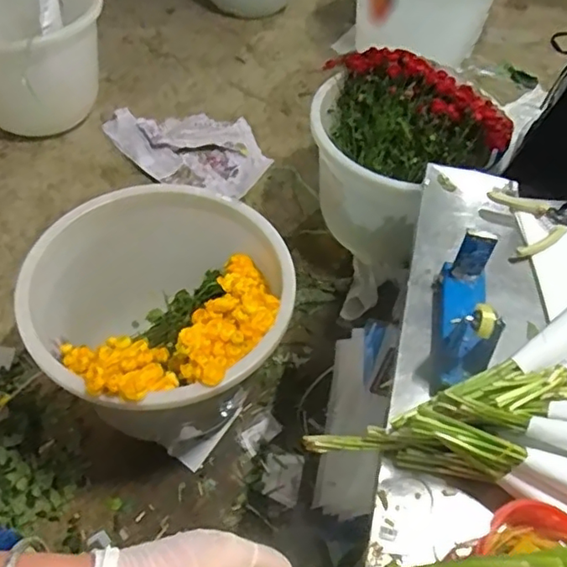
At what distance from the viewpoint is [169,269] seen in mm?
1532

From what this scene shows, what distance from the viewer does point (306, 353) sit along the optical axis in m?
1.676

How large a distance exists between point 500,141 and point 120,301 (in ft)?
3.542

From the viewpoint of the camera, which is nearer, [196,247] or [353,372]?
[353,372]

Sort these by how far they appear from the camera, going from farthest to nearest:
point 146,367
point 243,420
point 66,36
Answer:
1. point 66,36
2. point 243,420
3. point 146,367

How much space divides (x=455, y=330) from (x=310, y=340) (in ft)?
3.153

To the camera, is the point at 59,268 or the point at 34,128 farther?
the point at 34,128

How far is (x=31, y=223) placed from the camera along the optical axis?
6.571 ft

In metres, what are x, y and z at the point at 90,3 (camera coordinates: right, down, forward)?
(-0.631, -0.913, 1.891)

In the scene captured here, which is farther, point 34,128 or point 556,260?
point 34,128

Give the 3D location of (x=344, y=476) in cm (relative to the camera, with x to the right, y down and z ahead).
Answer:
(11.7, 37.1, 111.1)

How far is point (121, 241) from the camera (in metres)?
1.431

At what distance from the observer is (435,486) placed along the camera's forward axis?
0.694 m

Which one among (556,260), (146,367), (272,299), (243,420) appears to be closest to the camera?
(556,260)

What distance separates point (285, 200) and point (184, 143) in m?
0.457

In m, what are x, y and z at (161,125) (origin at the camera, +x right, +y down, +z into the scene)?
(-0.475, -0.615, 2.255)

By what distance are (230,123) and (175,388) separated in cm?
148.2

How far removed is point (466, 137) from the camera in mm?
1595

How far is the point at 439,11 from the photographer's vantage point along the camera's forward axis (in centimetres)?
229.3

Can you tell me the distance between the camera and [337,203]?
70.81 inches

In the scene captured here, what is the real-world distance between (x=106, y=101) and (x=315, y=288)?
1.254m

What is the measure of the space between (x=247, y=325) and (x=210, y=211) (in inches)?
15.87

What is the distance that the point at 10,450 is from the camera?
144.1 centimetres
